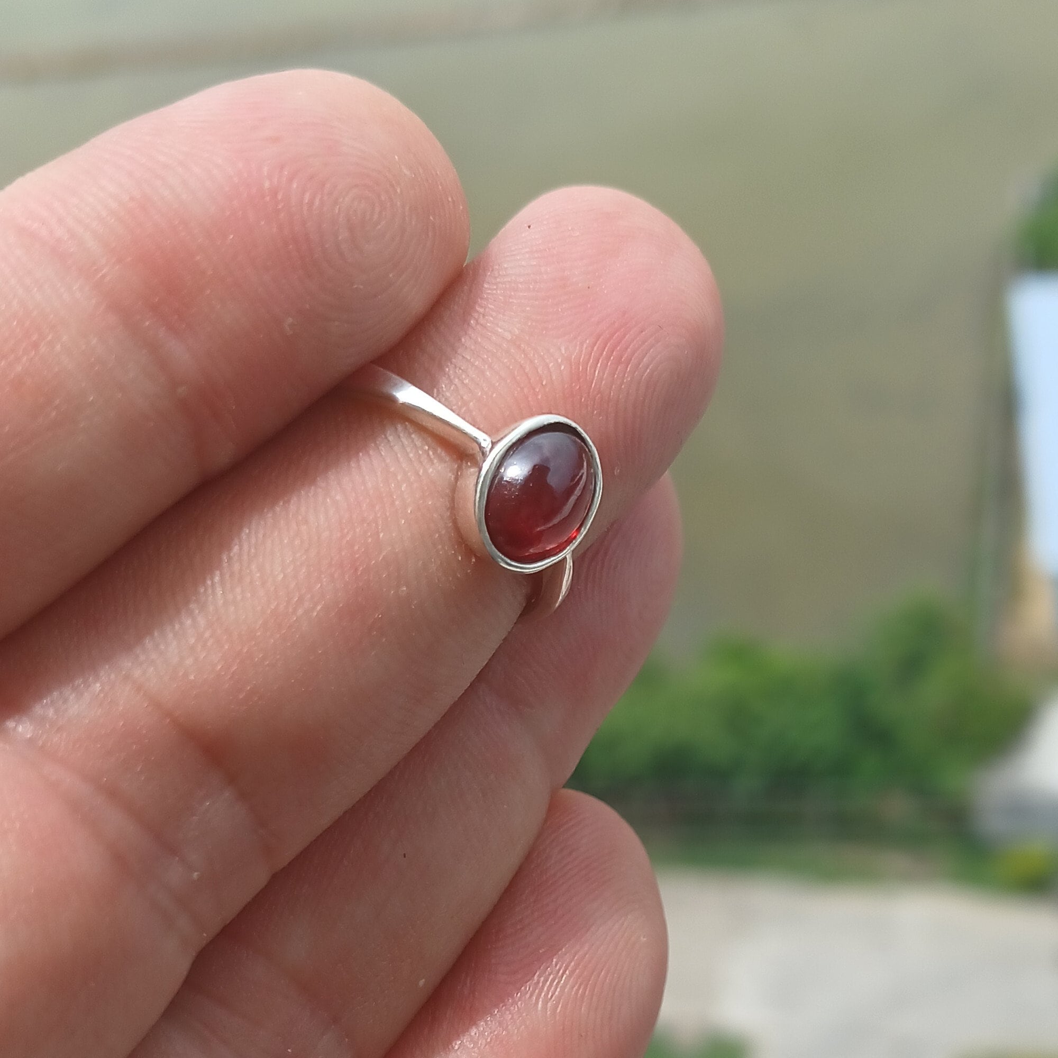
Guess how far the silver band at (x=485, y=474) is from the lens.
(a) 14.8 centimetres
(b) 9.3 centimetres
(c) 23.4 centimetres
b
